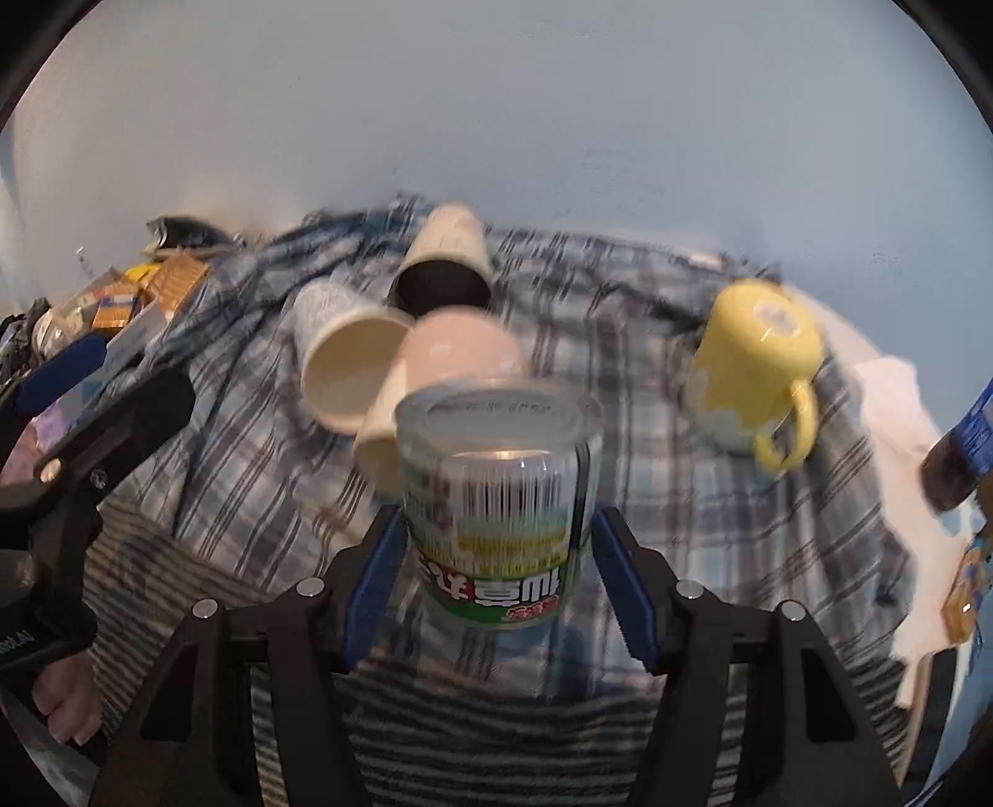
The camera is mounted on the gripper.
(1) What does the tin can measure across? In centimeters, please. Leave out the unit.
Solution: 5.4
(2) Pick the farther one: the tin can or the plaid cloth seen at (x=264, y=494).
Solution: plaid cloth
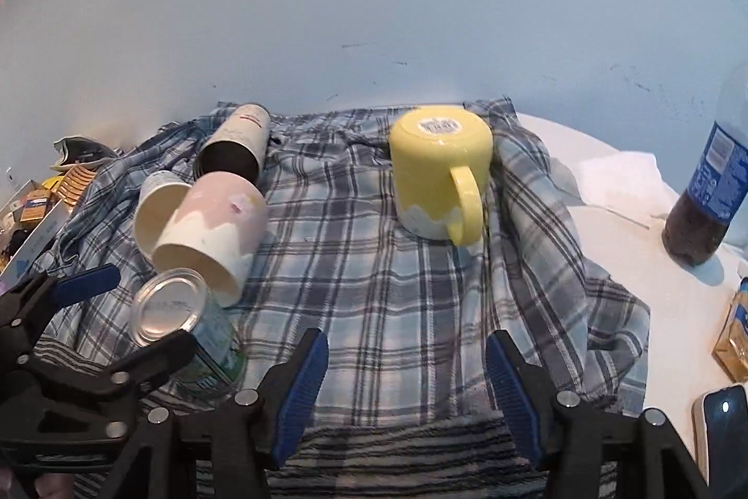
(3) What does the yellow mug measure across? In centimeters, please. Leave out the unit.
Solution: 7.5
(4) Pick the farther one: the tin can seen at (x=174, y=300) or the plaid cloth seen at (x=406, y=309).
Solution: plaid cloth
